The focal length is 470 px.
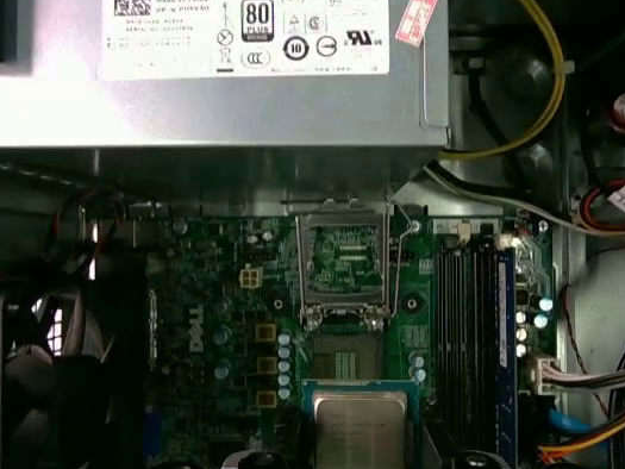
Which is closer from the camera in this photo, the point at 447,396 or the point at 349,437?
the point at 349,437

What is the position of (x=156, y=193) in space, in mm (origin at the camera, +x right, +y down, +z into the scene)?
(-76, -20, 232)

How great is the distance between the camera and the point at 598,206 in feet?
0.769

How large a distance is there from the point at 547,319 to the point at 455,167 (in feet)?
0.327

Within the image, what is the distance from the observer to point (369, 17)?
0.412 ft

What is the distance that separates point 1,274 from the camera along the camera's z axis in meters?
0.172

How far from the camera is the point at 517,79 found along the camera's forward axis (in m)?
0.275

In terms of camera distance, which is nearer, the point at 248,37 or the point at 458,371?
the point at 248,37

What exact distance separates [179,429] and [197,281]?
3.29 inches

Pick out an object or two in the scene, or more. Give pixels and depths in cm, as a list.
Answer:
- white label (191, 41): 12.8 cm
- cpu (360, 445): 14.7 cm
- green motherboard (216, 306): 26.3 cm
- empty socket (339, 362): 26.2 cm

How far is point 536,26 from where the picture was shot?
0.268 m

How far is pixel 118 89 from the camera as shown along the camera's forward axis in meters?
0.128

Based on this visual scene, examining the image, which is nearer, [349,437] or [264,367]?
[349,437]

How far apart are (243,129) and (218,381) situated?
18.2 centimetres

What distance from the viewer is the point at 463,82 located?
0.906 feet

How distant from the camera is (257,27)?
0.127 m

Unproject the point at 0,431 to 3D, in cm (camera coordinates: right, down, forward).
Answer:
(-8.2, 5.2, 12.6)

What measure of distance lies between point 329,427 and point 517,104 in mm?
221
